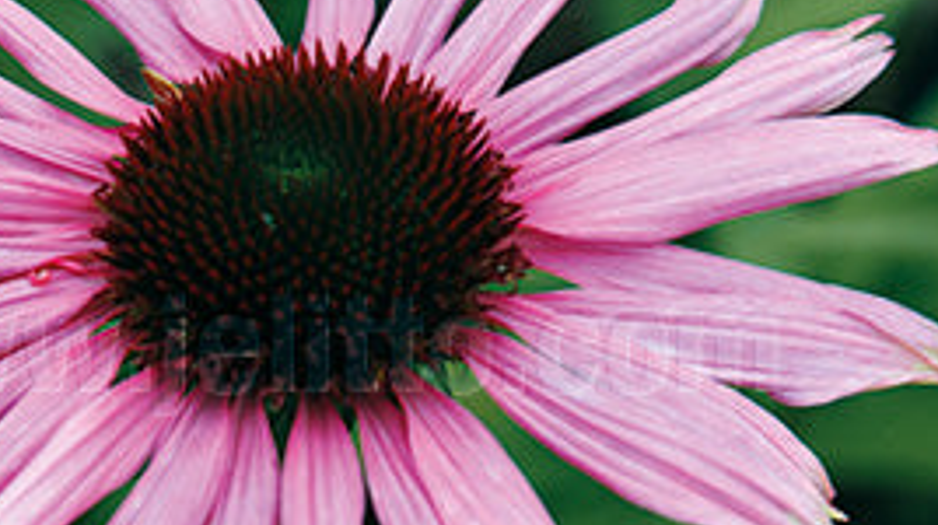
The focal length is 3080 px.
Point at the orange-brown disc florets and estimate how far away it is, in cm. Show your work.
Position in the image: (302, 225)
Opposite edges: (99, 257), (505, 197)
Size in the image = √((505 − 99)² + (257 − 197)²) = 410 px
Physical size ≈ 3.3 cm
Distance from the camera = focal length × physical size ÷ size in the image = 3080 × 3.3 ÷ 410 = 24.8 cm
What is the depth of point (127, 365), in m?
0.254
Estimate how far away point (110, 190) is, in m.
0.257
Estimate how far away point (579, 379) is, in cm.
24.0
